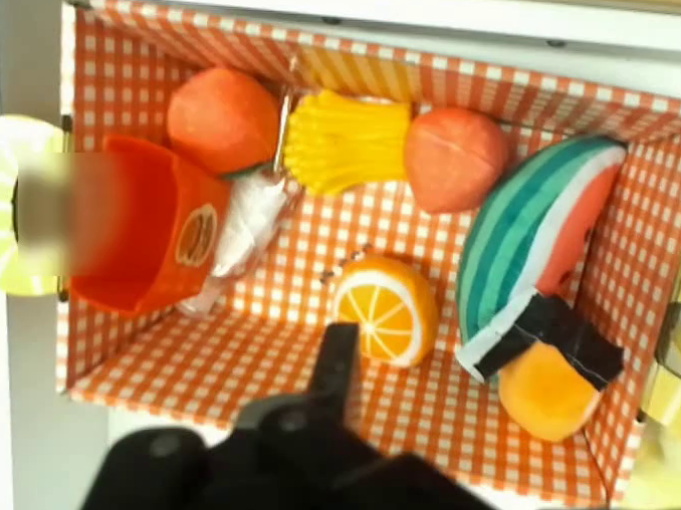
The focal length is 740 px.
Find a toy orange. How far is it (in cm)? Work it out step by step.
Pixel: (221, 116)
Endpoints: (167, 120), (278, 120)
Size in the image = 278 − 167 = 111 px
True size ≈ 5.3 cm
Distance = focal length × true size / size in the image = 740 × 5.3 / 111 = 35.3 cm
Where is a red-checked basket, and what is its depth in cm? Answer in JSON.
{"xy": [181, 367], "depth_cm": 37.1}
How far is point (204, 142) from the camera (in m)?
0.35
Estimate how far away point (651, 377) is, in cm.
30.3
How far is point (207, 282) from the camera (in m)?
0.40
